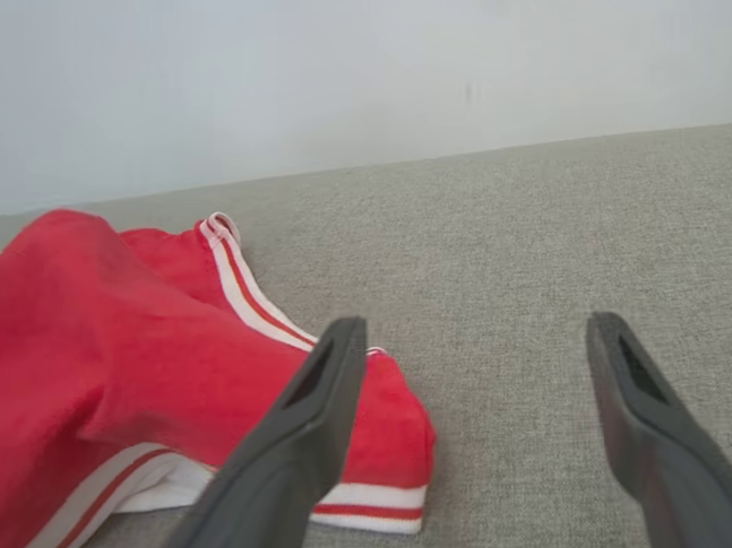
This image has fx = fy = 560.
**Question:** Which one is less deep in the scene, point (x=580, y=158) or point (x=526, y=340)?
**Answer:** point (x=526, y=340)

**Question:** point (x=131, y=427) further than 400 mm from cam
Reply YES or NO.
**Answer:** NO

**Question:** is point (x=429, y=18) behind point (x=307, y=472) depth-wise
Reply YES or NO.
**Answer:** YES

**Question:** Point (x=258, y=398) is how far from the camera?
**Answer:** about 175 mm

